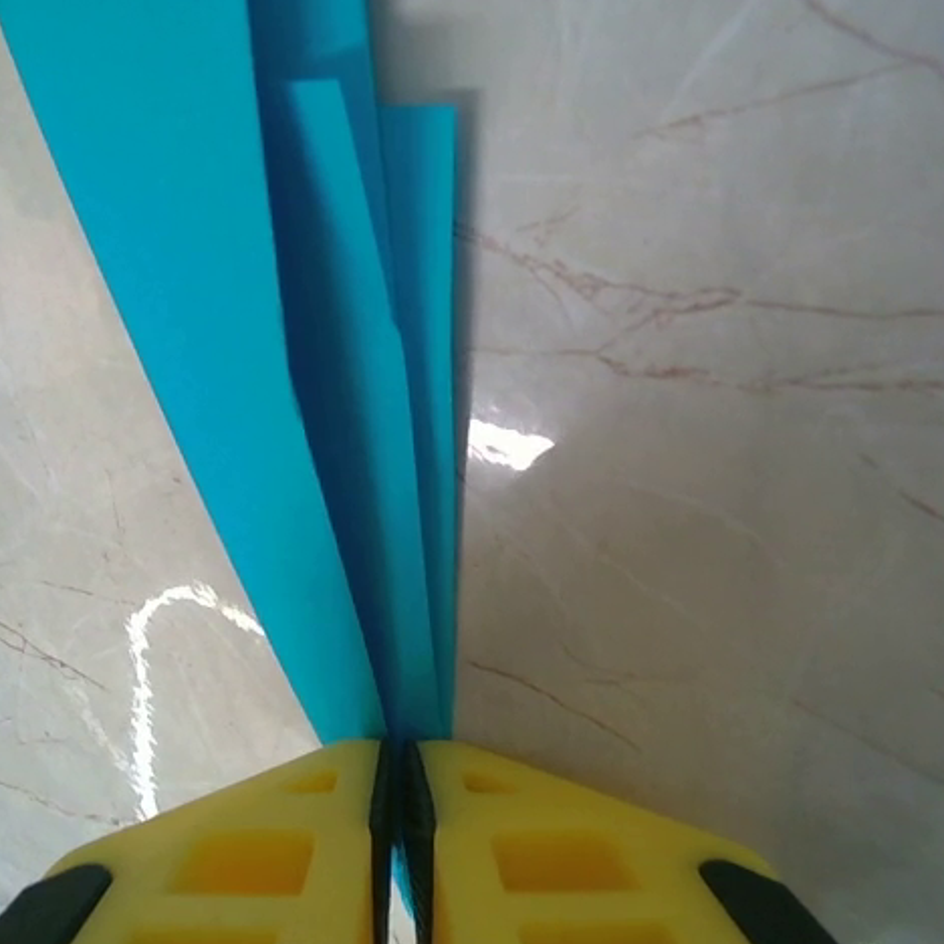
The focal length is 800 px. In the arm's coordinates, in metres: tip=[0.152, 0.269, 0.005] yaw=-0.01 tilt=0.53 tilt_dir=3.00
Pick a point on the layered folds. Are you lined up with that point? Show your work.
Layered folds: pixel (351, 398)
Spot straight below the gripper: (409, 773)
Error right in the image ≈ -0.004 m
Error up in the image ≈ 0.046 m
Image right, in the arm's axes = (cos(yaw), sin(yaw)) = (cos(-0.01), sin(-0.01)) = (1.000, -0.010)
Image up, in the arm's axes = (-sin(yaw), cos(yaw)) = (0.010, 1.000)
Move = error right × image right + error up × image up = -0.004 × (1.000, -0.010) + 0.046 × (0.010, 1.000) = (-0.004, 0.046) m
New position = tip + move = (0.152, 0.269) + (-0.004, 0.046) = (0.148, 0.315) m
Length of the move = √((-0.004)² + 0.046²) = 0.046 m
Lined up (within 0.02 m)? 0.046 ≥ 0.02, so no
